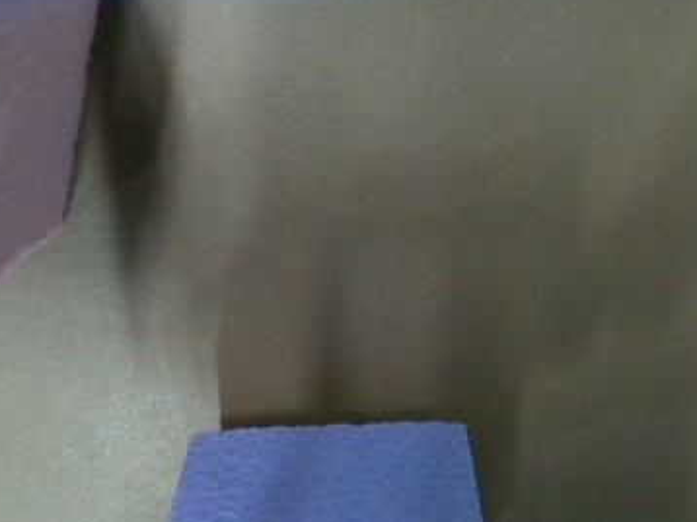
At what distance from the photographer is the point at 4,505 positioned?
18.0cm

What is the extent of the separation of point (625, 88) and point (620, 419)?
0.08 metres

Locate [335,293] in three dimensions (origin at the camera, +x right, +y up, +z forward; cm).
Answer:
(-0.3, -0.7, 17.0)

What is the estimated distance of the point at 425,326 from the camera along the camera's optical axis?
17.3 cm

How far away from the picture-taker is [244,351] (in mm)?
173

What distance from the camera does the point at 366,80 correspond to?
157 millimetres

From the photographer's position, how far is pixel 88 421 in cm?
17.5

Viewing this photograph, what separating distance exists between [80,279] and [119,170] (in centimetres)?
2.6

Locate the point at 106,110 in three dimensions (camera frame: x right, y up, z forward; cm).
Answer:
(-4.9, 3.0, 15.6)

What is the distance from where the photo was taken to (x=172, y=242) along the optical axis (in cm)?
16.5

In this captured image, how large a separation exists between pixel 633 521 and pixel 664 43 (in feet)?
0.39

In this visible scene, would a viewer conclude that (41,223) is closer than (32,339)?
Yes

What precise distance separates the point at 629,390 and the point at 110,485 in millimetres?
128

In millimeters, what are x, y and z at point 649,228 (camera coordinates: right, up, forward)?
(69, 7, 169)

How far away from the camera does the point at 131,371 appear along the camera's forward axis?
17.3 centimetres

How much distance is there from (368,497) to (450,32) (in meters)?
0.09

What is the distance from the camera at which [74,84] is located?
146 mm

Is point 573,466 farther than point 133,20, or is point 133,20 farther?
point 573,466

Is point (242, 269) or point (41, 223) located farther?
point (242, 269)

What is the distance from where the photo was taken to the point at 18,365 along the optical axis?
171 millimetres

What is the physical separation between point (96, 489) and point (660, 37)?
0.16 m
